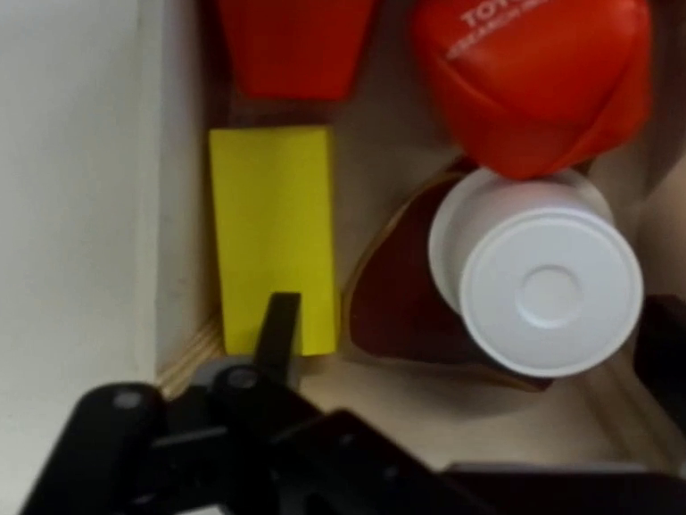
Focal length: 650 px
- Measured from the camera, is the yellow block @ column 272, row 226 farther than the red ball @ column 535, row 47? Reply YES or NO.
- YES
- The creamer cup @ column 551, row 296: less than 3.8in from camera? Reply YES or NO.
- NO
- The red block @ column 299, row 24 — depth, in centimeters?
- 14.8cm
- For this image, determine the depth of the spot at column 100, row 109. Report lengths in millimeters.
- 199mm
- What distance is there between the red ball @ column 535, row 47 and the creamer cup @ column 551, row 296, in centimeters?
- 5.1cm
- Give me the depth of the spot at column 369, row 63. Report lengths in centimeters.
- 18.3cm
